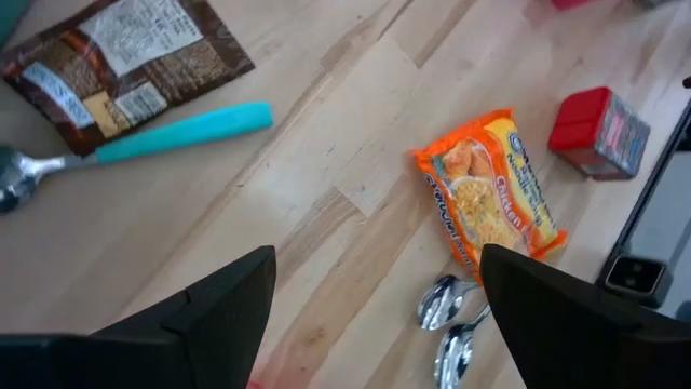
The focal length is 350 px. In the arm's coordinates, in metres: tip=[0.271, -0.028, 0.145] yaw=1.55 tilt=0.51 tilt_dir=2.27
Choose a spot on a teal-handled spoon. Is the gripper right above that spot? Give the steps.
Teal-handled spoon: at (235, 120)
Where the gripper would land: (278, 220)
Gap right in the image ≈ -0.030 m
Gap up in the image ≈ 0.068 m
Image right, in the arm's axes = (cos(yaw), sin(yaw)) = (cos(1.55), sin(1.55)) = (0.021, 1.000)
Image up, in the arm's axes = (-sin(yaw), cos(yaw)) = (-1.000, 0.021)
Move = gap right × image right + gap up × image up = -0.030 × (0.021, 1.000) + 0.068 × (-1.000, 0.021) = (-0.069, -0.029) m
Target = tip + move = (0.271, -0.028) + (-0.069, -0.029) = (0.202, -0.057) m
Distance to move = √((-0.069)² + (-0.029)²) = 0.075 m
Lined up (within 0.02 m)? 0.075 ≥ 0.02, so no
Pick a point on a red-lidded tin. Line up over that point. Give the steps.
Red-lidded tin: at (598, 138)
Where the gripper would land: (278, 220)
Gap right in the image ≈ 0.293 m
Gap up in the image ≈ 0.070 m
Image right, in the arm's axes = (cos(yaw), sin(yaw)) = (cos(1.55), sin(1.55)) = (0.021, 1.000)
Image up, in the arm's axes = (-sin(yaw), cos(yaw)) = (-1.000, 0.021)
Move = gap right × image right + gap up × image up = 0.293 × (0.021, 1.000) + 0.070 × (-1.000, 0.021) = (-0.064, 0.294) m
Target = tip + move = (0.271, -0.028) + (-0.064, 0.294) = (0.207, 0.266) m
Distance to move = √((-0.064)² + 0.294²) = 0.301 m
Lined up already (within 0.02 m)? 0.301 ≥ 0.02, so no
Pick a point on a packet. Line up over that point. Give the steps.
Packet: at (473, 165)
Where the gripper would land: (278, 220)
Gap right in the image ≈ 0.156 m
Gap up in the image ≈ 0.042 m
Image right, in the arm's axes = (cos(yaw), sin(yaw)) = (cos(1.55), sin(1.55)) = (0.021, 1.000)
Image up, in the arm's axes = (-sin(yaw), cos(yaw)) = (-1.000, 0.021)
Move = gap right × image right + gap up × image up = 0.156 × (0.021, 1.000) + 0.042 × (-1.000, 0.021) = (-0.039, 0.157) m
Target = tip + move = (0.271, -0.028) + (-0.039, 0.157) = (0.232, 0.129) m
Distance to move = √((-0.039)² + 0.157²) = 0.162 m
Lined up already (within 0.02 m)? 0.162 ≥ 0.02, so no
